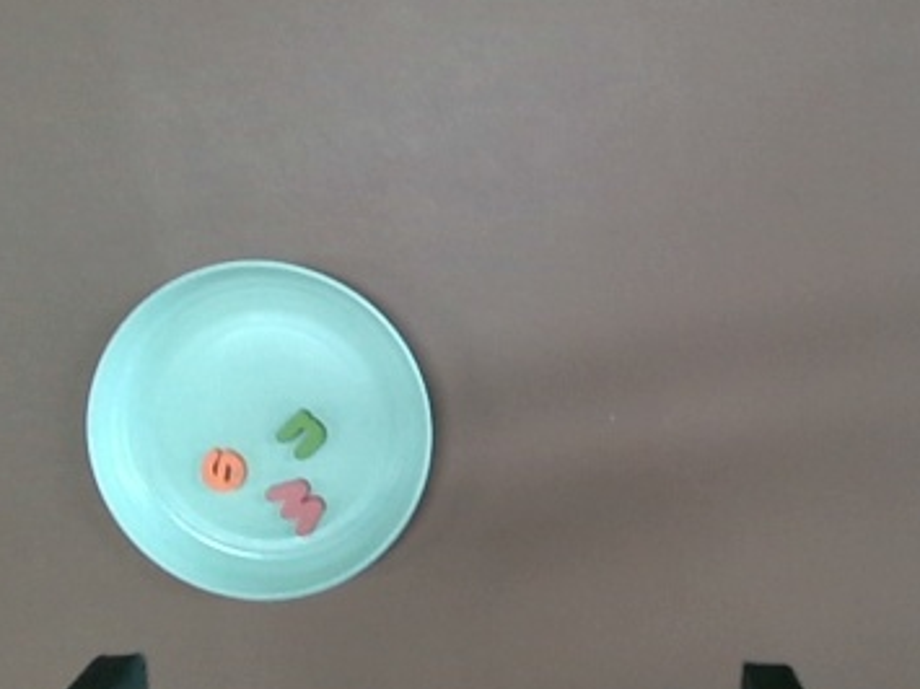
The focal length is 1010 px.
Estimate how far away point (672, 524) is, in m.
0.61
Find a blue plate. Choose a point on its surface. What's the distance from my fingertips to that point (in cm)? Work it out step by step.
Where the fingertips would meet: at (453, 682), depth ≈ 16.4 cm
Blue plate: at (257, 405), depth ≈ 59.5 cm
Forward = object depth - fingertip depth = 59.5 - 16.4 = 43.1 cm
Right of the fingertips ≈ -14.5 cm
Down from the fingertips ≈ -0.8 cm
Distance = √(forward² + right² + down²) = √(43.1² + (-14.5)² + (-0.8)²) = 45.5 cm
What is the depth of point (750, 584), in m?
0.61
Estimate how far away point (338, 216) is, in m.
0.59
